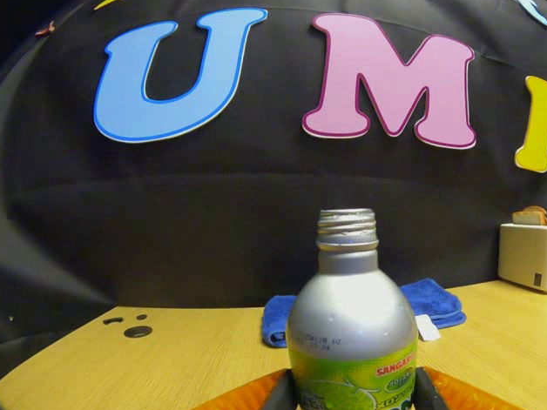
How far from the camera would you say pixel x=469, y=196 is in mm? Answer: I'd say 504 mm.
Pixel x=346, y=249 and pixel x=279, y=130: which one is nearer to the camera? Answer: Pixel x=346, y=249.
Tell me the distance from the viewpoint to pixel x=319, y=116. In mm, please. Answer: Estimated at 532 mm.
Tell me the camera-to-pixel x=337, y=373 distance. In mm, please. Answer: Maybe 86 mm.
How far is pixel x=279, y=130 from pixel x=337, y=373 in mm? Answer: ~512 mm
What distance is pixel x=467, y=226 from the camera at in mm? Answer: Depth: 507 mm.
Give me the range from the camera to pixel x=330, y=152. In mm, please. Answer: It's 537 mm away.
